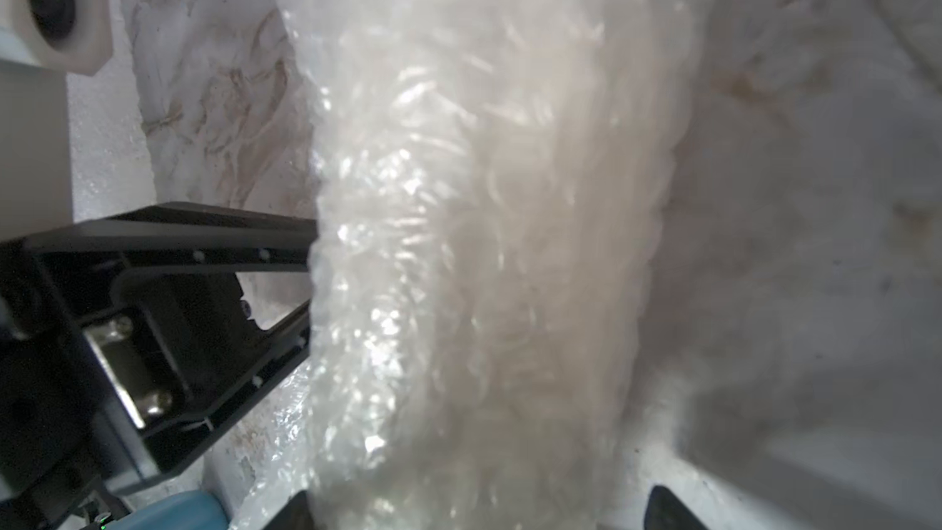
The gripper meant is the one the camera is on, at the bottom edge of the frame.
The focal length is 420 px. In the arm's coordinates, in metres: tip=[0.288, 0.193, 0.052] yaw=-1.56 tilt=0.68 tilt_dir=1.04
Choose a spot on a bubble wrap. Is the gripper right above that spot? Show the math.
Bubble wrap: pixel (498, 27)
Where the gripper would land: (487, 511)
Gap right in the image: about 0.016 m
Gap up in the image: about 0.087 m
Image right, in the arm's axes = (cos(yaw), sin(yaw)) = (cos(-1.56), sin(-1.56)) = (0.011, -1.000)
Image up, in the arm's axes = (-sin(yaw), cos(yaw)) = (1.000, 0.011)
Move = gap right * image right + gap up * image up = 0.016 * (0.011, -1.000) + 0.087 * (1.000, 0.011) = (0.087, -0.015) m
Target = tip + move = (0.288, 0.193) + (0.087, -0.015) = (0.375, 0.178) m
Length of the move = sqrt(0.087^2 + (-0.015)^2) = 0.088 m
Lined up (within 0.02 m)? 0.088 >= 0.02, so no
